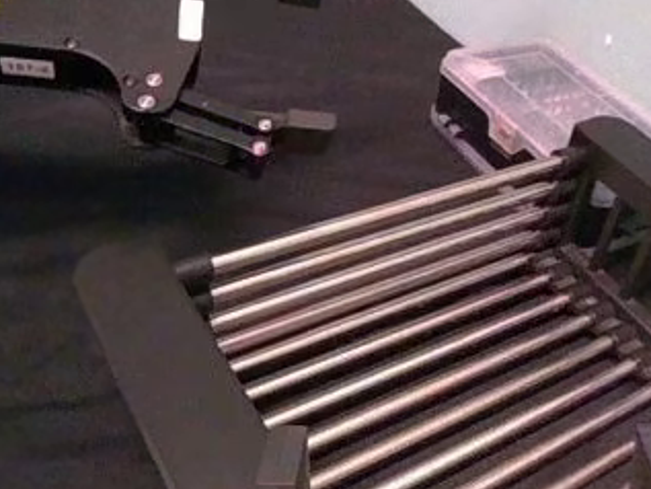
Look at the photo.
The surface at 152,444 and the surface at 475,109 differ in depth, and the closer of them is the surface at 152,444.
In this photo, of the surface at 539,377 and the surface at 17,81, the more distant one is the surface at 539,377.
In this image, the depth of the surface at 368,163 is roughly twenty inches.
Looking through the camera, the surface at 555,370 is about fourteen inches away.
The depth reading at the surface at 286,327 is fourteen inches.
